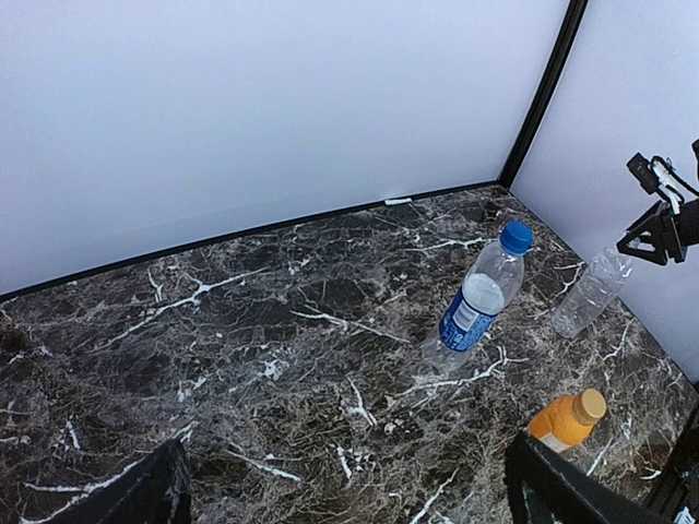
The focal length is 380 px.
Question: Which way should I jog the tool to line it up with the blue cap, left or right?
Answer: right

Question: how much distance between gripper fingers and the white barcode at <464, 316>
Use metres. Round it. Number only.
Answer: 0.33

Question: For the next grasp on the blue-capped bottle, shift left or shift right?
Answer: right

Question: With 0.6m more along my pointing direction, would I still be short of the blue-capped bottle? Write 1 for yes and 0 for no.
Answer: 0

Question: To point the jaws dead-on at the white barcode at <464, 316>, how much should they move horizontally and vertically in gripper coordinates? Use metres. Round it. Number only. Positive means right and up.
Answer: (0.13, -0.12)

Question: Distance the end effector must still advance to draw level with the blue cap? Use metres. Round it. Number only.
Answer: 0.25

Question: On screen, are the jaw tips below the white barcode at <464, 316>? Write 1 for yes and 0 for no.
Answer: 1

